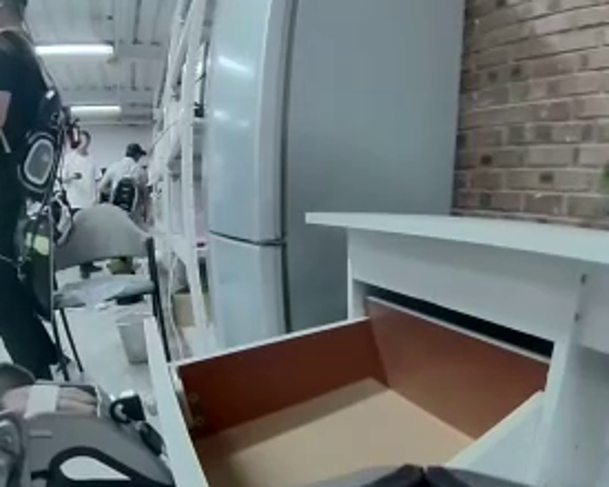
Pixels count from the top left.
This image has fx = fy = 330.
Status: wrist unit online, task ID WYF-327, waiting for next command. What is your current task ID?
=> It's WYF-327.
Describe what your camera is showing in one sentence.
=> An empty drawer is pulled out of a white cabinet beside a tall grey fridge, with people standing in the room behind.
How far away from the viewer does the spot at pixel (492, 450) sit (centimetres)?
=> 18.0cm
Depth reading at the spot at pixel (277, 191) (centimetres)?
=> 64.9cm
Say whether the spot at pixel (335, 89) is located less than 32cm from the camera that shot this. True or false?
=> False
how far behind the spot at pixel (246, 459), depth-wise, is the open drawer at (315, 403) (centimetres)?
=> 9.4cm
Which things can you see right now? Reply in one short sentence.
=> I can see an open drawer, a white cabinet, a fridge, a chair, a brick-patterned wall and some people.
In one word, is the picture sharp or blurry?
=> Blurry
